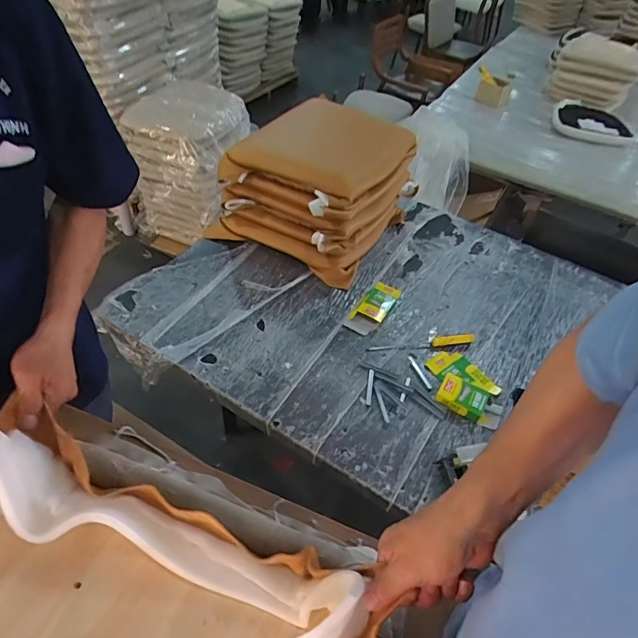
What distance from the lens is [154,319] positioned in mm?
1157

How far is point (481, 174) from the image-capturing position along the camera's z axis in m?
2.17

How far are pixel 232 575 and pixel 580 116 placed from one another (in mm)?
2641

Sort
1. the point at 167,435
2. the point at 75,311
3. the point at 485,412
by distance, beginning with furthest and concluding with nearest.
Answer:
the point at 167,435, the point at 485,412, the point at 75,311

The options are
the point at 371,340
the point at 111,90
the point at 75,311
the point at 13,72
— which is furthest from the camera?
the point at 111,90

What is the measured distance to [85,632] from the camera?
17.55 inches

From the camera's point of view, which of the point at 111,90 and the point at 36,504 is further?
the point at 111,90

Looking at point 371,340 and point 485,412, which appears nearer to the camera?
point 485,412

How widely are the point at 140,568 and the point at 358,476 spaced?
0.53m

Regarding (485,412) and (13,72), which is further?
(485,412)

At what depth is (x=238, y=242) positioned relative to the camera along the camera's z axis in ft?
4.63

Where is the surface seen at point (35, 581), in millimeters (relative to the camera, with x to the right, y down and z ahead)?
(-298, 276, 467)

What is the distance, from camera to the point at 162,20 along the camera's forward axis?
221.8 centimetres

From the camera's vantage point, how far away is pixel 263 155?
1.23 metres

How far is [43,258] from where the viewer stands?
0.58 metres

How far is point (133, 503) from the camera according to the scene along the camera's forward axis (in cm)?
50.0

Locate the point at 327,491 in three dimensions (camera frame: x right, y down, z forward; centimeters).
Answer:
(3.3, 66.8, 171.4)

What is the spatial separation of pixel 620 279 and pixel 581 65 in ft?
4.96

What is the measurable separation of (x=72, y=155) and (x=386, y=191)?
952 mm

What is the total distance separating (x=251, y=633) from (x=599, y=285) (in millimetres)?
1380

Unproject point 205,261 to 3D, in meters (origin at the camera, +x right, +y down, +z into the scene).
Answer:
(-0.337, -0.170, 1.323)

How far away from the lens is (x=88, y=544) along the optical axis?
0.49 metres

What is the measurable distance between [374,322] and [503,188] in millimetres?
1523
